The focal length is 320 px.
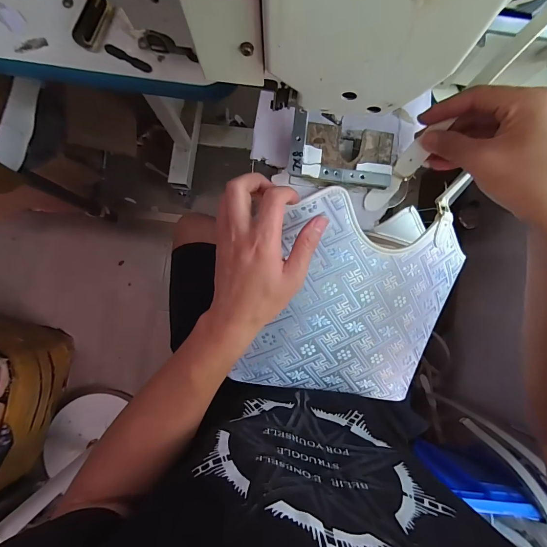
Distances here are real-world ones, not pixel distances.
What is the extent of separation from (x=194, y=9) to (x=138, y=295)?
114.4cm

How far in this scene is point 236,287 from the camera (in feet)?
0.995

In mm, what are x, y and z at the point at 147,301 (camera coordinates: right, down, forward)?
(-465, 104, 1198)

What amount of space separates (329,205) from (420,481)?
27.2cm

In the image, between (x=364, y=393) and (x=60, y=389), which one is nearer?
(x=364, y=393)

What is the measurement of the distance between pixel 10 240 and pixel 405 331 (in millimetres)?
1512

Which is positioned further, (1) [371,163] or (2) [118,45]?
(2) [118,45]

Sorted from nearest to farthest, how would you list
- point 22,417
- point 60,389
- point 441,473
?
point 441,473, point 22,417, point 60,389

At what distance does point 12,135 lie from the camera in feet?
2.120

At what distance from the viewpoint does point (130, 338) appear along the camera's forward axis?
47.24 inches

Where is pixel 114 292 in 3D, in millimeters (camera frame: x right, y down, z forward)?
(-585, 69, 1191)

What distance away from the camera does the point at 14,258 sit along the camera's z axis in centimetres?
128.4

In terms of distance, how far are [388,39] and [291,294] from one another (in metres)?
0.209

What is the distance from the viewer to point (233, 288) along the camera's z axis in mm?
304

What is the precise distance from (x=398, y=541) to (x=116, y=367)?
118.0 cm

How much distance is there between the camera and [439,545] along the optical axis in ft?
0.718

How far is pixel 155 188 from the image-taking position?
114.1cm

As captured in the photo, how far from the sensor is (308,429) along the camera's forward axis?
0.339m

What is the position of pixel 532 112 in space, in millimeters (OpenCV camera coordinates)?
(188, -117, 228)

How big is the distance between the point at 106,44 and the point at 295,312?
1.577 feet

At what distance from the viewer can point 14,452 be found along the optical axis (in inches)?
35.82

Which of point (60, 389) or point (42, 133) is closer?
point (42, 133)

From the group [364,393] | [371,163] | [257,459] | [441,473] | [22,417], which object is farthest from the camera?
[22,417]
